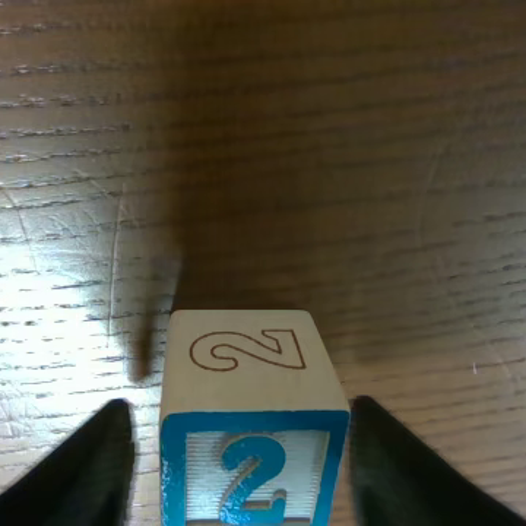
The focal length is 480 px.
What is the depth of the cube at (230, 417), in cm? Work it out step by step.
True size ≈ 2.9 cm
Opposite edges: (161, 417), (348, 417)
Size in pixels = 348 - 161 = 187 px
Depth = focal length · true size / size in pixels = 480 · 2.9 / 187 = 7.4 cm
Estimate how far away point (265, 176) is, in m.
0.088
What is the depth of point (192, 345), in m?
0.086
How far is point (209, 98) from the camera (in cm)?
8.2
